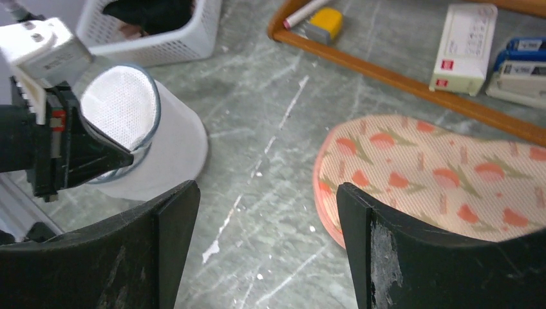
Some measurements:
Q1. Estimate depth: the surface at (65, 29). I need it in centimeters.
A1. Roughly 20.1 cm from the viewpoint.

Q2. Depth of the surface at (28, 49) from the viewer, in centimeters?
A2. Approximately 18.9 cm.

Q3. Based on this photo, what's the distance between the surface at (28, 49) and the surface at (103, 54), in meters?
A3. About 0.329 m, straight-line.

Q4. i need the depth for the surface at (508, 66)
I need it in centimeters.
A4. Around 31.7 cm.

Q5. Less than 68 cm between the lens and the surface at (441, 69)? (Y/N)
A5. Y

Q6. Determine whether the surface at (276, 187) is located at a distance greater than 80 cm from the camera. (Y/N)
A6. N

